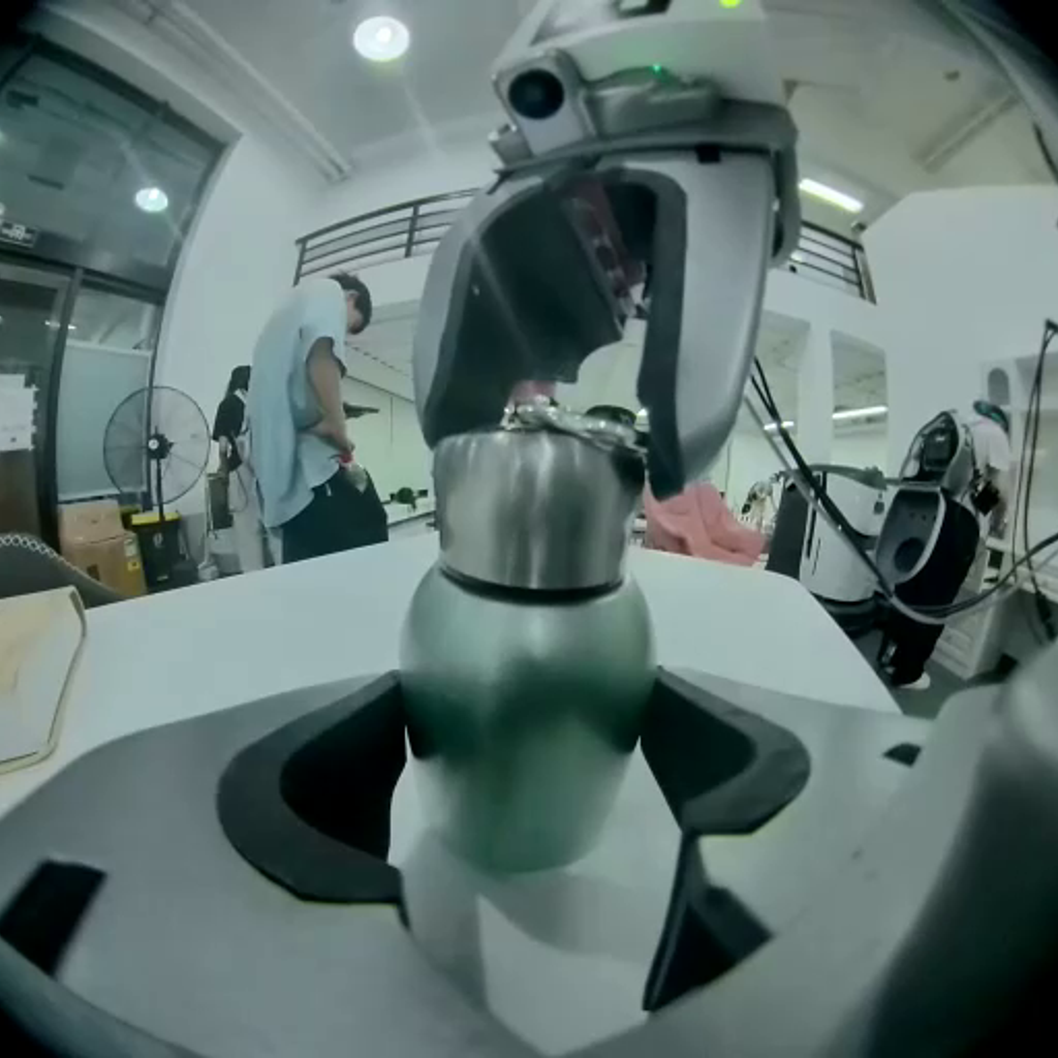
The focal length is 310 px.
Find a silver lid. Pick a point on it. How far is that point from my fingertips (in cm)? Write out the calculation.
Where the fingertips would meet: pixel (540, 666), depth ≈ 11.0 cm
Silver lid: pixel (534, 501), depth ≈ 6.5 cm
Ahead = object depth − fingertip depth = 6.5 − 11.0 = -4.5 cm
Right of the fingertips ≈ -0.5 cm
Down from the fingertips ≈ -5.8 cm
Total distance = √(ahead² + right² + down²) = √((-4.5)² + (-0.5)² + (-5.8)²) = 7.4 cm
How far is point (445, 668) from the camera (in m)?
0.07
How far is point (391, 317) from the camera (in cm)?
264.2
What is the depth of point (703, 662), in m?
0.19
